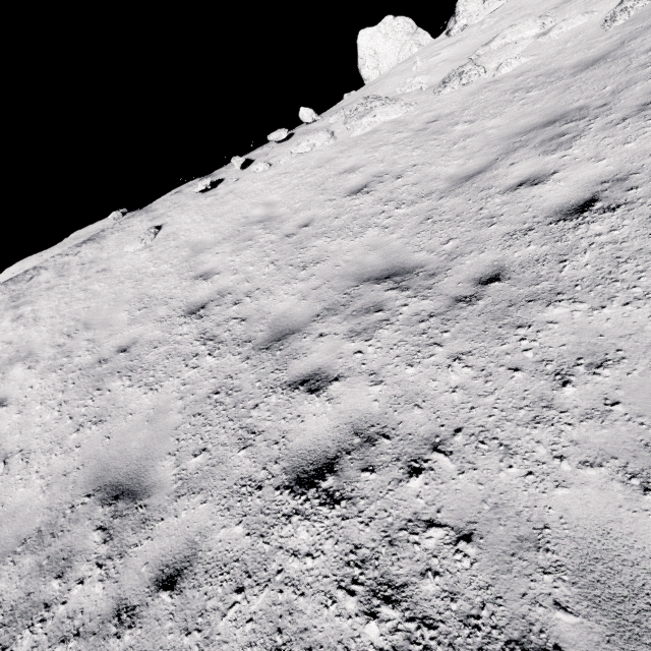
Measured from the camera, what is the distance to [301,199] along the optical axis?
7660mm

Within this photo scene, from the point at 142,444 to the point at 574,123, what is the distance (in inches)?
306

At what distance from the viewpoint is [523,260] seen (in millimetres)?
3637

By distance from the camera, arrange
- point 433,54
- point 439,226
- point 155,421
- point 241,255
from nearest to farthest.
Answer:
point 155,421
point 439,226
point 241,255
point 433,54

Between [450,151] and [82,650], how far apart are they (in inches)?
331

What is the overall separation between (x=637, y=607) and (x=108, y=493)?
4.40 m

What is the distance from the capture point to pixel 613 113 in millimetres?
4742

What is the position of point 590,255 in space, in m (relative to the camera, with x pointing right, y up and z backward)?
(2.65, 0.70, -3.25)

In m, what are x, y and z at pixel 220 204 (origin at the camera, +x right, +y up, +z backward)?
(-3.00, 3.44, -9.28)

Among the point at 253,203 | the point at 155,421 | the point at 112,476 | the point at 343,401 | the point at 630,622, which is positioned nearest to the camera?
the point at 630,622

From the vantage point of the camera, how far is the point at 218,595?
237cm

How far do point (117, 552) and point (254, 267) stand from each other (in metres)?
4.65

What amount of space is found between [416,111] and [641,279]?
7751 mm

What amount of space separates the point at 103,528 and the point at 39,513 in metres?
1.22

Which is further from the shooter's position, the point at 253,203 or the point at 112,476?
the point at 253,203

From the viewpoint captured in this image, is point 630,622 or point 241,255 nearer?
point 630,622

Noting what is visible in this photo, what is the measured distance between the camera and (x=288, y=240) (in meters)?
6.57

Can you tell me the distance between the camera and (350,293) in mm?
4652

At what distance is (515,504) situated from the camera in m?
2.04

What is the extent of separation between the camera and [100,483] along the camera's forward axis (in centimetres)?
375

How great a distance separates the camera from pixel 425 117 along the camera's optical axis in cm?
800

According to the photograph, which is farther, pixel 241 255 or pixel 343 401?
pixel 241 255

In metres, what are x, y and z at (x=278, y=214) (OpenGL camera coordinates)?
(-1.10, 2.60, -7.59)
